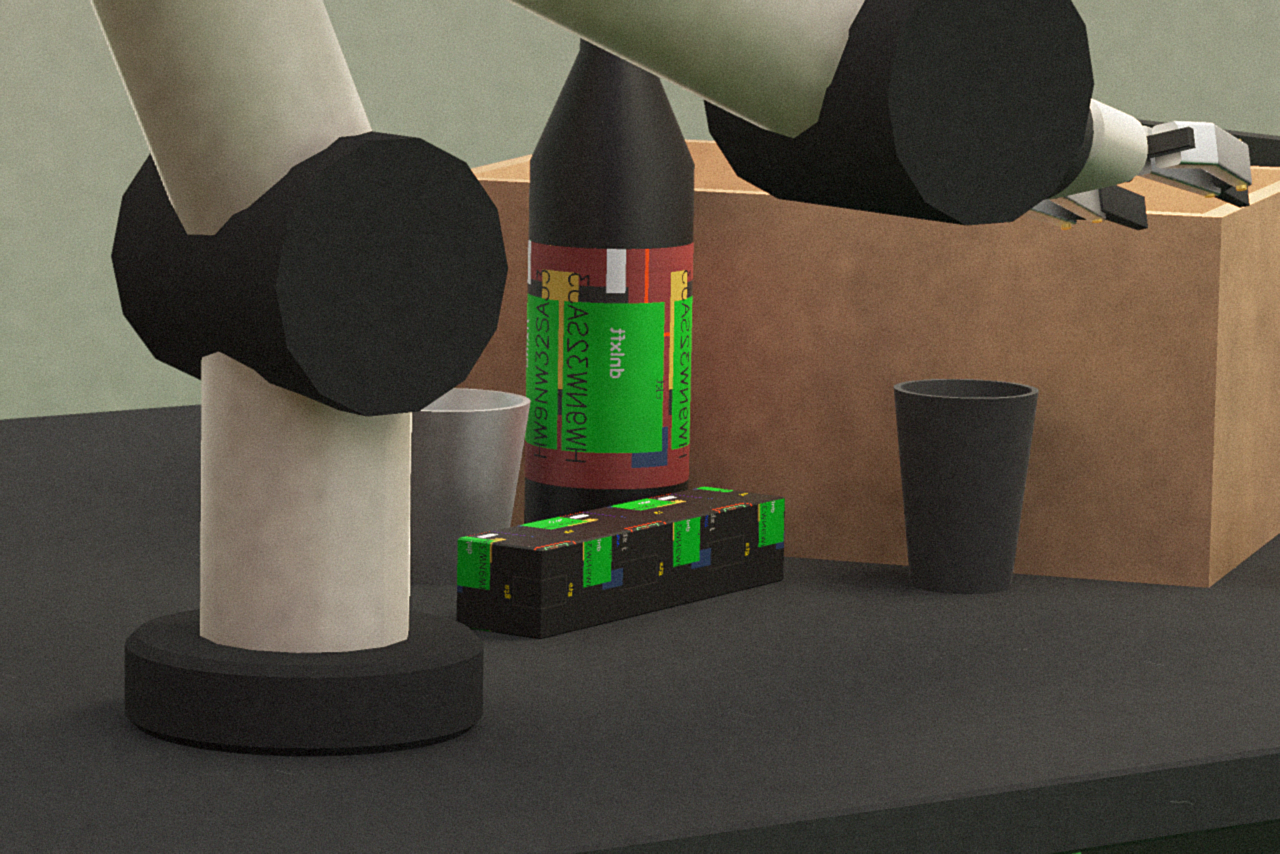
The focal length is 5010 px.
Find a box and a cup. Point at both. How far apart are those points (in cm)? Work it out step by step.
Box: at (619, 561), depth ~ 217.6 cm
Cup: at (963, 479), depth ~ 224.9 cm
Difference in the image plane ~ 15.8 cm
Depth difference = 224.9 - 217.6 = 7.3 cm
Total distance = sqrt(difference in the image plane**2 + depth difference**2) = sqrt(15.8**2 + 7.3**2) = 17.4 cm
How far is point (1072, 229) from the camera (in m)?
2.289
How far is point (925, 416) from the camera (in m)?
2.248
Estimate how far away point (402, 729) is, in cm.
189.8
